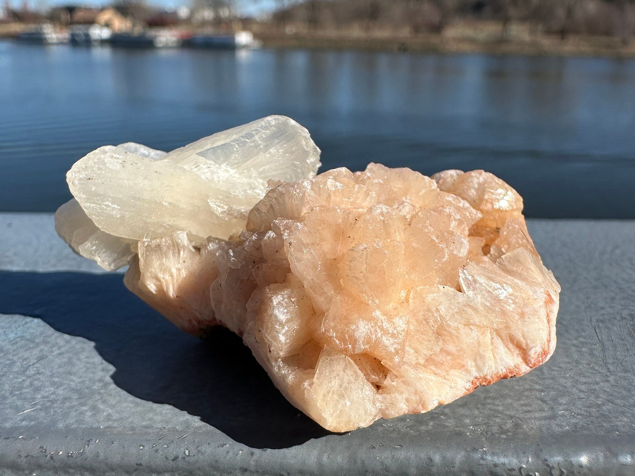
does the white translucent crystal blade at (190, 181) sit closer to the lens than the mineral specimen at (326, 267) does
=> no
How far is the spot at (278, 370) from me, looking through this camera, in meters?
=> about 0.129 m
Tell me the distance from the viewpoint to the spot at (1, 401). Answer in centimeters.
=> about 13.9 cm
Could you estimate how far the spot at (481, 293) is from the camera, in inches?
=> about 5.4 in
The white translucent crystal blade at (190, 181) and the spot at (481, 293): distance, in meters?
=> about 0.054 m
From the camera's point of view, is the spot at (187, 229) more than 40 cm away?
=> no
